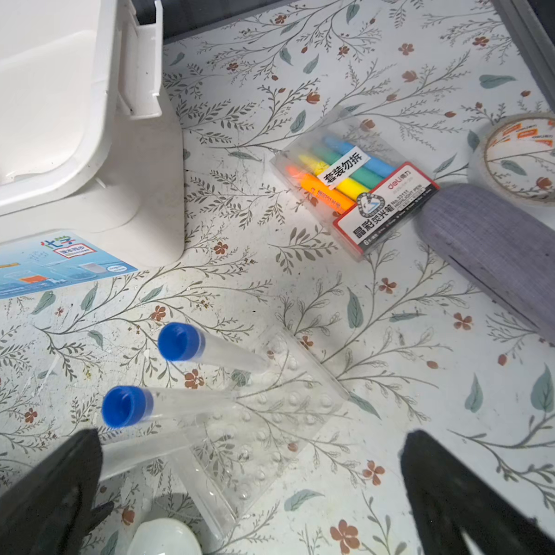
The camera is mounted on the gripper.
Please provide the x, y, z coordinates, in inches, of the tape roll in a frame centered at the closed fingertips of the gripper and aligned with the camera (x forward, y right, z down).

7.4, 10.4, -5.6

